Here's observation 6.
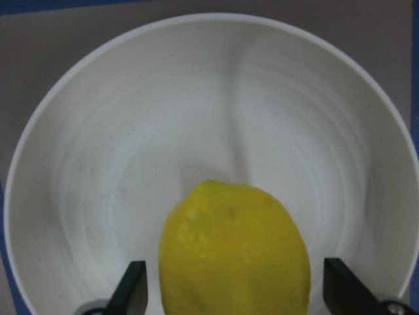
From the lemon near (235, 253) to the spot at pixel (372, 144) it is 89 mm.
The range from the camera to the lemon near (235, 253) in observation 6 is 116 mm.
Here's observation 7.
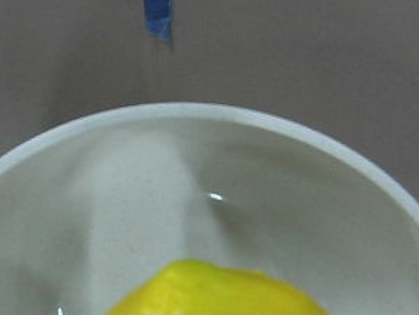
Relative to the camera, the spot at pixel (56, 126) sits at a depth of 222 mm.
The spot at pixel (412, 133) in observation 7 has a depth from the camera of 222 mm.
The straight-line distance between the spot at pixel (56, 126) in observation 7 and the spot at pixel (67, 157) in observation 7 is 21 mm.
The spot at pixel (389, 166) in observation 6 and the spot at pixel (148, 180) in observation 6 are 121 mm apart.
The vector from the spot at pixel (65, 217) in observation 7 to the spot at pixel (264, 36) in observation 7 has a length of 87 mm.
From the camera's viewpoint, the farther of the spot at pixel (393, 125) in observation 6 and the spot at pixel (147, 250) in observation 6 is the spot at pixel (147, 250) in observation 6.
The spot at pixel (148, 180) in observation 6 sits 161 mm from the camera.
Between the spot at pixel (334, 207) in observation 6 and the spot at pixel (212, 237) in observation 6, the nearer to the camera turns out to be the spot at pixel (212, 237) in observation 6.
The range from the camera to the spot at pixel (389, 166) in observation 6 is 149 mm.
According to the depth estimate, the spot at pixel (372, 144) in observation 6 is 149 mm from the camera.
